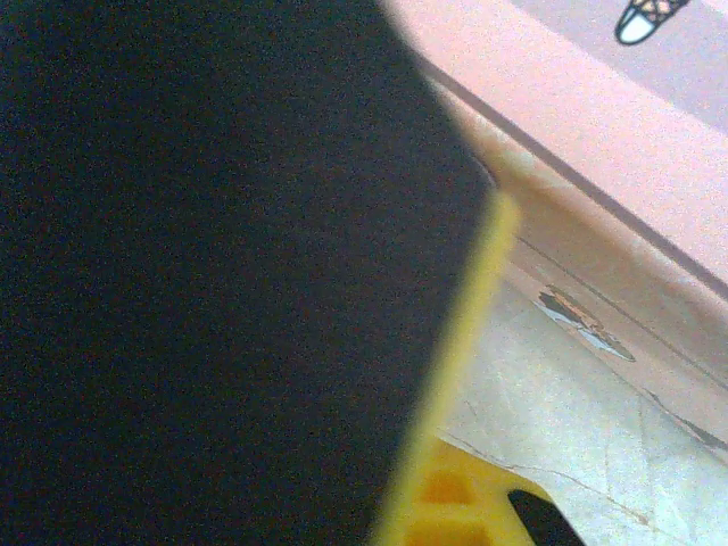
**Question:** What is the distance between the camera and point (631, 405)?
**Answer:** approximately 12.4 centimetres

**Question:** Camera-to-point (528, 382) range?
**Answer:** approximately 13.0 centimetres

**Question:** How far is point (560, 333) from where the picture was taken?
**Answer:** approximately 13.0 centimetres

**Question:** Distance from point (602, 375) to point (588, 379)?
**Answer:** approximately 0.4 centimetres

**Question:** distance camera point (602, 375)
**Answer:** approximately 12.6 centimetres

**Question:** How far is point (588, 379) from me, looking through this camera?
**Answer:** approximately 12.7 centimetres

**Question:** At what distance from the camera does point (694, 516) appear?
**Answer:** approximately 11.9 centimetres

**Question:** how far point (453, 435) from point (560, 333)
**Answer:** approximately 4.3 centimetres

